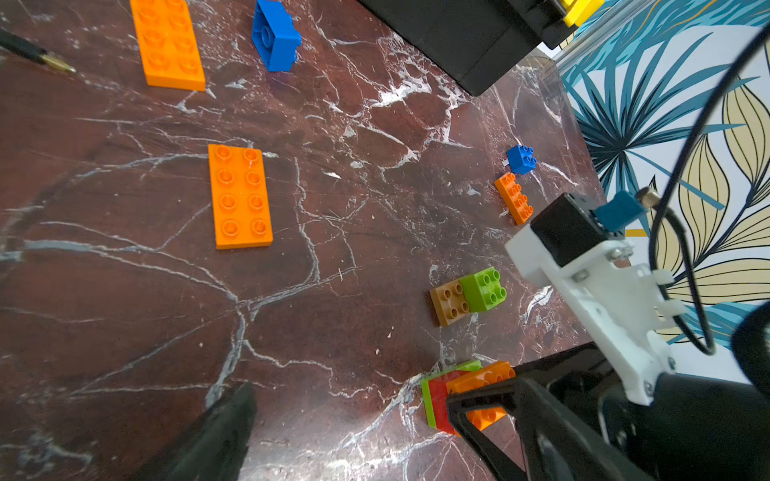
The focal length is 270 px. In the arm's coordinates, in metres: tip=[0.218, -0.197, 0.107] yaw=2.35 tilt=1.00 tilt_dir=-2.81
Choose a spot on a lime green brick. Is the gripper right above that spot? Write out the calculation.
Lime green brick: at (485, 293)
Going straight down, the gripper lands at: (298, 377)
Gap right in the image ≈ 0.152 m
Gap up in the image ≈ 0.061 m
Image right, in the arm's axes = (cos(yaw), sin(yaw)) = (cos(2.35), sin(2.35)) = (-0.703, 0.711)
Image up, in the arm's axes = (-sin(yaw), cos(yaw)) = (-0.711, -0.703)
Move = gap right × image right + gap up × image up = 0.152 × (-0.703, 0.711) + 0.061 × (-0.711, -0.703) = (-0.150, 0.065) m
Goal = tip + move = (0.218, -0.197) + (-0.150, 0.065) = (0.068, -0.132) m
Length of the move = √((-0.150)² + 0.065²) = 0.163 m
Lined up (within 0.02 m)? 0.163 ≥ 0.02, so no
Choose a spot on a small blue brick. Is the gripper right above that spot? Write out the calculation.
Small blue brick: at (276, 39)
Going straight down, the gripper lands at: (298, 377)
Gap right in the image ≈ -0.052 m
Gap up in the image ≈ 0.215 m
Image right, in the arm's axes = (cos(yaw), sin(yaw)) = (cos(2.35), sin(2.35)) = (-0.703, 0.711)
Image up, in the arm's axes = (-sin(yaw), cos(yaw)) = (-0.711, -0.703)
Move = gap right × image right + gap up × image up = -0.052 × (-0.703, 0.711) + 0.215 × (-0.711, -0.703) = (-0.116, -0.188) m
Goal = tip + move = (0.218, -0.197) + (-0.116, -0.188) = (0.102, -0.385) m
Length of the move = √((-0.116)² + (-0.188)²) = 0.221 m
Lined up (within 0.02 m)? 0.221 ≥ 0.02, so no
